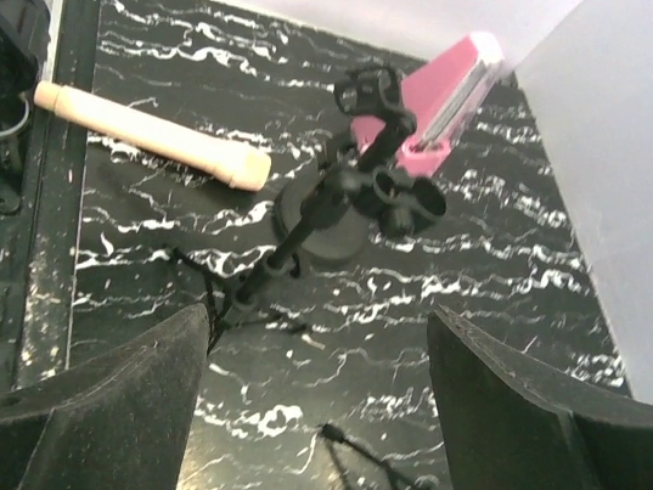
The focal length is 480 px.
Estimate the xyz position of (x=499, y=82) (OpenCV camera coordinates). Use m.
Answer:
(0.310, -0.293, 0.862)

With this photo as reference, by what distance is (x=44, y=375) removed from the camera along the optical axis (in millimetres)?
380

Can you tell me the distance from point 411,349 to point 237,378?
7.93 inches

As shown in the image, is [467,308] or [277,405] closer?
[277,405]

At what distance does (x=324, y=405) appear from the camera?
1.513 ft

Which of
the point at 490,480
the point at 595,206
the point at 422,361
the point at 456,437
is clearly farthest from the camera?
the point at 595,206

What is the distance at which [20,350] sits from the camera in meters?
0.379

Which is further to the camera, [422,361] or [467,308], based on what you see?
[467,308]

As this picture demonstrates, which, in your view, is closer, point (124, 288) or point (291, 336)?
point (124, 288)

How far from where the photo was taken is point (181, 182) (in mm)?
499

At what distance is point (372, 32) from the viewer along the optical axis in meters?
0.766

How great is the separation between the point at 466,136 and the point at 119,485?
738mm

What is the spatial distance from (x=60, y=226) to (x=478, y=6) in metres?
0.694

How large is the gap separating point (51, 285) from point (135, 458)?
377 millimetres

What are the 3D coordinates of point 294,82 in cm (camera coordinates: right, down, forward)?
(-4.2, -21.6, 63.5)

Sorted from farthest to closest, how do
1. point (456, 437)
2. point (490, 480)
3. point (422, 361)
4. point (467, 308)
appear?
point (467, 308)
point (422, 361)
point (456, 437)
point (490, 480)

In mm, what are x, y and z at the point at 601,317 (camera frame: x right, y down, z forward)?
(405, 108, 700)

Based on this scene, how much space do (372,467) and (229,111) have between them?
0.421m

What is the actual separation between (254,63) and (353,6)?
22.3 centimetres

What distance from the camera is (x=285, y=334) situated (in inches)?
18.71

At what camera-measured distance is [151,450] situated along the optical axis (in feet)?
0.330

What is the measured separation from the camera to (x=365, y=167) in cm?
45.0

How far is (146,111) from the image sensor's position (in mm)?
518
